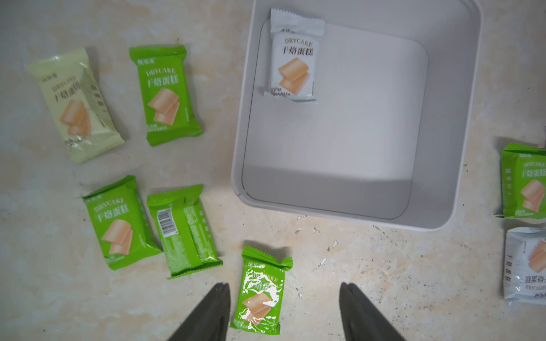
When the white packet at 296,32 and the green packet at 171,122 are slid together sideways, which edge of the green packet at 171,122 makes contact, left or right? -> Right.
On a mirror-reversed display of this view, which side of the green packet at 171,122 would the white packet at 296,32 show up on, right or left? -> Left.
